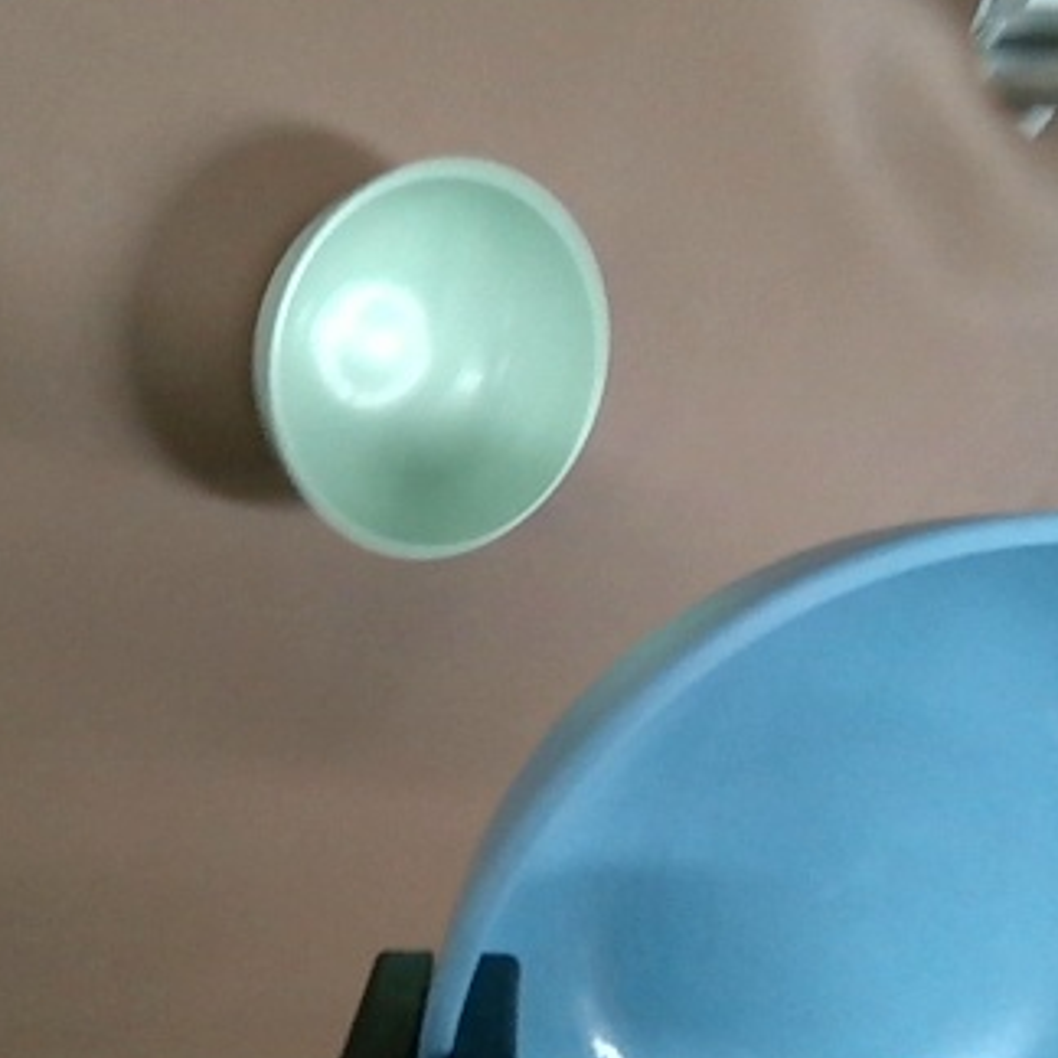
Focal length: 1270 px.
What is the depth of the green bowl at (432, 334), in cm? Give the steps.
Real size ≈ 13.2 cm
Edge pixels: (336, 206), (537, 507)
Apparent size = √((537 - 336)² + (507 - 206)²) = 362 px
Depth = focal length · real size / apparent size = 1270 · 13.2 / 362 = 46.3 cm
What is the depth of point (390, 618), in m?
0.520
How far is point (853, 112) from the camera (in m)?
0.587
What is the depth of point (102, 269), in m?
0.413
